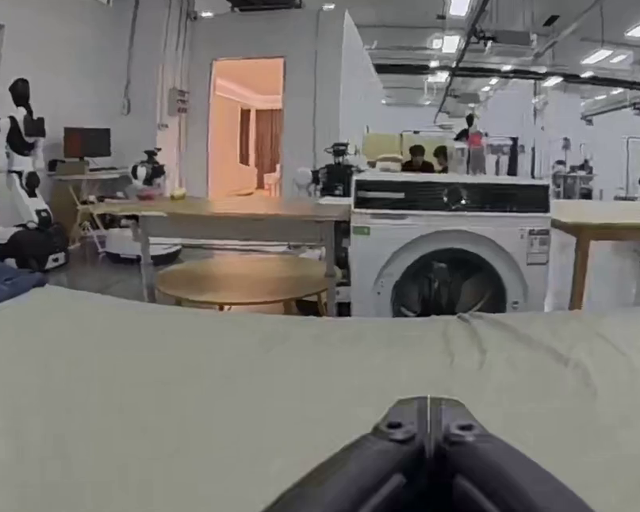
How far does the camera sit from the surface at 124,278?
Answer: 3.39 metres
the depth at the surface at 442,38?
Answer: 7.68 metres
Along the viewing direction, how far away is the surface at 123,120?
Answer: 5.84 metres
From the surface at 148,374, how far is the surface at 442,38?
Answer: 8.61 metres
